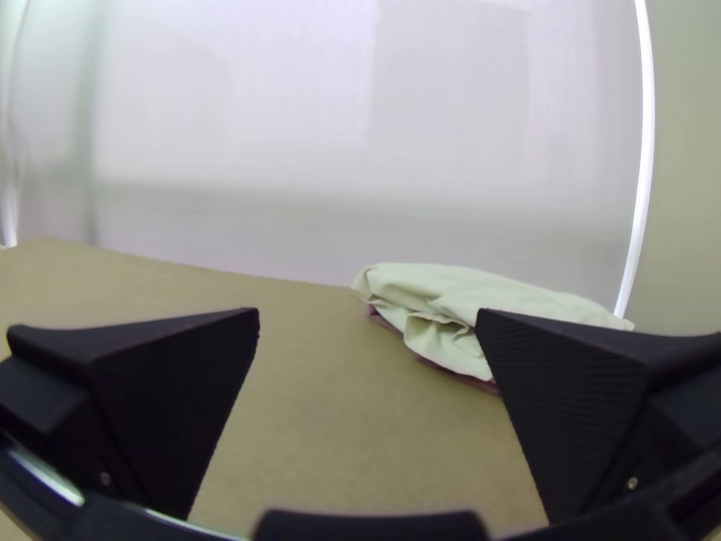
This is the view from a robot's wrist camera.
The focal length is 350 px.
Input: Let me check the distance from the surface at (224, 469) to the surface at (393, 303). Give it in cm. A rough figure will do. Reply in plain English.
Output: Looks like 27 cm.
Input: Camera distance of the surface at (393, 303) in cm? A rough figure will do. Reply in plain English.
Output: I'd say 41 cm.
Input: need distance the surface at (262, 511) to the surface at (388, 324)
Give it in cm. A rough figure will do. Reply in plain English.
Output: I'd say 30 cm.
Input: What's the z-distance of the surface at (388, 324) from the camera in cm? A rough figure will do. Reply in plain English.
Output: Roughly 45 cm.
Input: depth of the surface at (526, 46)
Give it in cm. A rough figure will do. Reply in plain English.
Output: It's about 50 cm away.
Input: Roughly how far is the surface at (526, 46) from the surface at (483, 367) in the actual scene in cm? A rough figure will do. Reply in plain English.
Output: They're about 59 cm apart.
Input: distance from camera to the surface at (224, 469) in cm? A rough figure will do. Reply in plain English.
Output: Around 20 cm.
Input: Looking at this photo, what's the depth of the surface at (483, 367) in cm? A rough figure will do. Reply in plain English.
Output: I'd estimate 30 cm.
